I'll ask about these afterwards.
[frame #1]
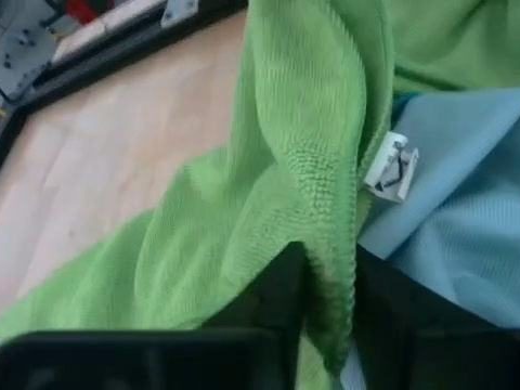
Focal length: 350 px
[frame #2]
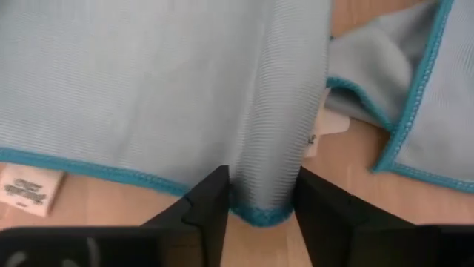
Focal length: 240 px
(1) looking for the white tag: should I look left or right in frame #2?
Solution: left
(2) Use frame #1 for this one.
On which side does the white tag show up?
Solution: right
